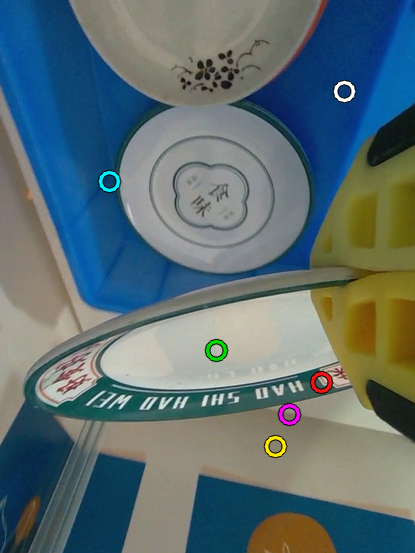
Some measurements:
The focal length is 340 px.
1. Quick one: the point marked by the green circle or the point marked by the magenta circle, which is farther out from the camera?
point marked by the magenta circle
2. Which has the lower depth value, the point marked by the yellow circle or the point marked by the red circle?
point marked by the red circle
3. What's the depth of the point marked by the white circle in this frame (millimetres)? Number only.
247
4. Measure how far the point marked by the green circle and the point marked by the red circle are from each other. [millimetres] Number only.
82
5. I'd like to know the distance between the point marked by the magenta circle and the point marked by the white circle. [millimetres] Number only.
663
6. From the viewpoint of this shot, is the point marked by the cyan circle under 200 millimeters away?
no
